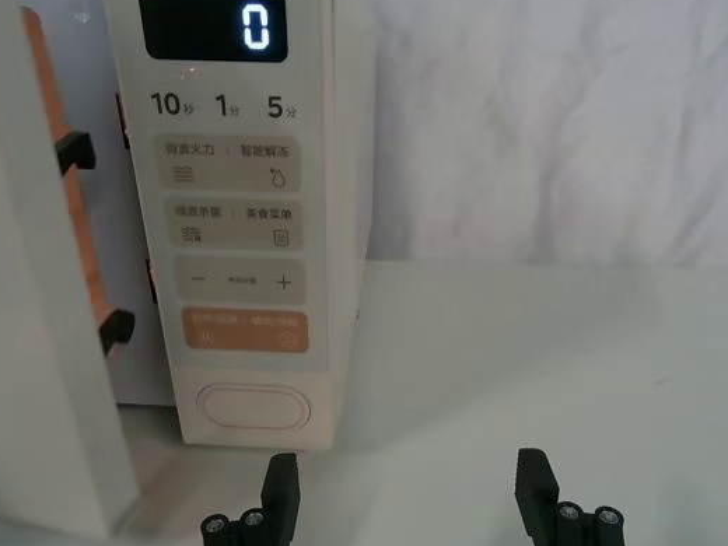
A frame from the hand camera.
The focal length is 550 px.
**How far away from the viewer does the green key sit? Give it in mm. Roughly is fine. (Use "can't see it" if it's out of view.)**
can't see it

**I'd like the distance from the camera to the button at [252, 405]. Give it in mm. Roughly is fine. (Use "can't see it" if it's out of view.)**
About 281 millimeters.

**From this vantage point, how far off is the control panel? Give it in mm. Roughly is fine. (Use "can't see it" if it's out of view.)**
About 230 millimeters.

